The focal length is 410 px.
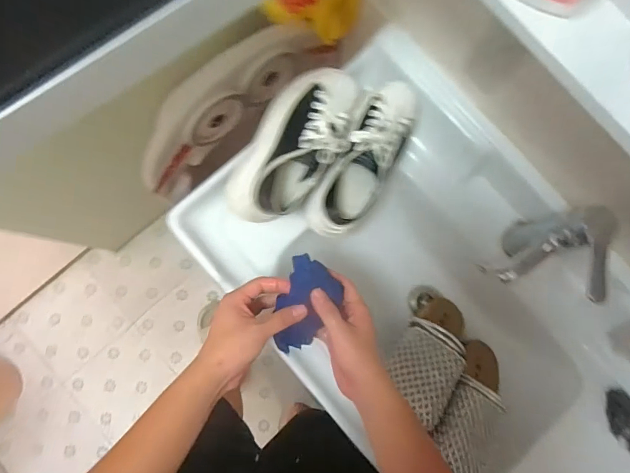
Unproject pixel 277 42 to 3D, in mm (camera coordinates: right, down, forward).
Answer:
(-63, -328, 686)

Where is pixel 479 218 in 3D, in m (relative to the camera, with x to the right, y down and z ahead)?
(0.289, -0.032, 0.717)

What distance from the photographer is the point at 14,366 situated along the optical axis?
1372 millimetres

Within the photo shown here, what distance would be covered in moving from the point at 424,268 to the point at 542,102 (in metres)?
0.357

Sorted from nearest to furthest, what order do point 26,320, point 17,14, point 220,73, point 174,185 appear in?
point 17,14, point 220,73, point 174,185, point 26,320

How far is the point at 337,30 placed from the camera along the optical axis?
710 mm

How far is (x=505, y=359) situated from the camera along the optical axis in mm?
713

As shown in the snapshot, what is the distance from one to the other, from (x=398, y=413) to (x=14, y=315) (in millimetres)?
1435

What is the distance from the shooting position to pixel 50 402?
1.348 metres

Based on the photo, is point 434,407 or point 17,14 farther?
point 434,407

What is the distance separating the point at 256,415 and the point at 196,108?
3.591 feet

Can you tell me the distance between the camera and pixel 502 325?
71.4 centimetres

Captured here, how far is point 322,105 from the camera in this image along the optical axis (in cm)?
57.3

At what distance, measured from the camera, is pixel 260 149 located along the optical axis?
1.952 ft

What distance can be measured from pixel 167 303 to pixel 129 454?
109.3cm

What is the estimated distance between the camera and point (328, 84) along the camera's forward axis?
1.959ft

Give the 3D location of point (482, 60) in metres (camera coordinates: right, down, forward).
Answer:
(0.231, -0.243, 0.560)

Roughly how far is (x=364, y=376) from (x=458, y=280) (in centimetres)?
37.6

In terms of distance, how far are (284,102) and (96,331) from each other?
3.849 feet

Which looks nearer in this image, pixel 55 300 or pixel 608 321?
pixel 608 321

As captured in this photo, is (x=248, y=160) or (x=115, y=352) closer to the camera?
(x=248, y=160)

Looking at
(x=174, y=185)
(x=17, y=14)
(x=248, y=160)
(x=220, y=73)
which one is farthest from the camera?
(x=174, y=185)

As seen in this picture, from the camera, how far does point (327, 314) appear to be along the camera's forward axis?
47.3 centimetres
